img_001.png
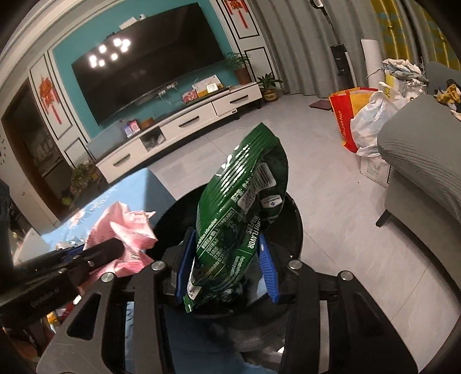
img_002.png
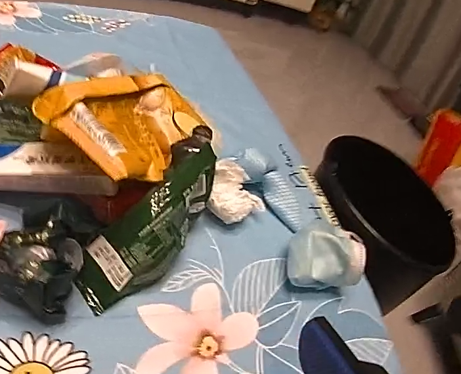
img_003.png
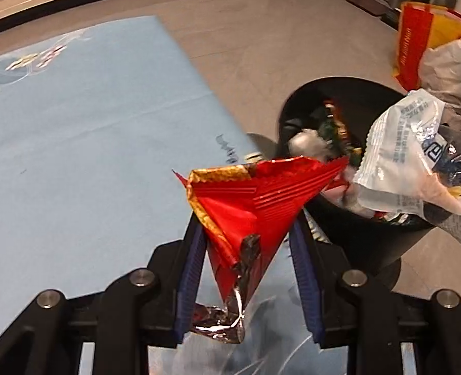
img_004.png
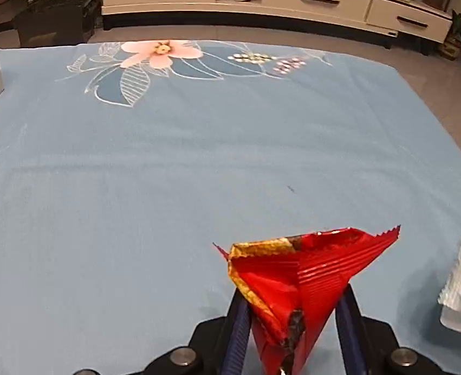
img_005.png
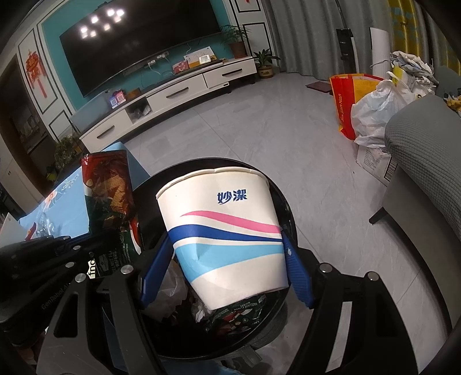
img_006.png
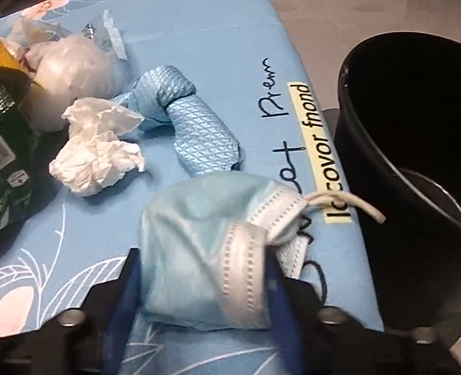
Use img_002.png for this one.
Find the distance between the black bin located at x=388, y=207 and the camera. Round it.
60 centimetres

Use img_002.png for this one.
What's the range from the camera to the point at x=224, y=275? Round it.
31 centimetres

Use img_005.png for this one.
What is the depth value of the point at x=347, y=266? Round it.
42 centimetres

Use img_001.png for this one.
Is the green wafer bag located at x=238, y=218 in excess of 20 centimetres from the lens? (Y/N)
N

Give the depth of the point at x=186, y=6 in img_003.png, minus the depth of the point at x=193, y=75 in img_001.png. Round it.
-33 centimetres

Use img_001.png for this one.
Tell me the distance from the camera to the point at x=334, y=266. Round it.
47 centimetres

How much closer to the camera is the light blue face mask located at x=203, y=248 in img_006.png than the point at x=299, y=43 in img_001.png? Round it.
133 centimetres

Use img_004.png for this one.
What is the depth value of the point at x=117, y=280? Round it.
19 centimetres

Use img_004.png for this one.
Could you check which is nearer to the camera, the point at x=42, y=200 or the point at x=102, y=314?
the point at x=102, y=314

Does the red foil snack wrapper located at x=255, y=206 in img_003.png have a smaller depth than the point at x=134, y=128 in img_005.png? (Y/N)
Y

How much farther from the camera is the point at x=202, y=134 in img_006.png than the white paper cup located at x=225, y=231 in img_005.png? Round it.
7 centimetres

